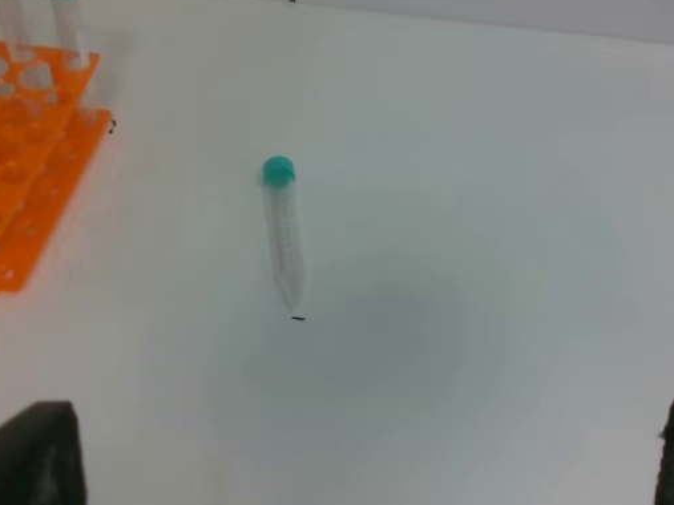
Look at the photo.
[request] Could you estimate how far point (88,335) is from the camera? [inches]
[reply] 18.0 inches
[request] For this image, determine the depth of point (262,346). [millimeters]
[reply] 458 millimeters
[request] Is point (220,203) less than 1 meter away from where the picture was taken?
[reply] Yes
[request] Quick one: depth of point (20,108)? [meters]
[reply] 0.504 meters
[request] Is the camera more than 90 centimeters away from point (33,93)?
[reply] No
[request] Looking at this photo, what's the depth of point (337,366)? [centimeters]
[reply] 45.2 centimeters
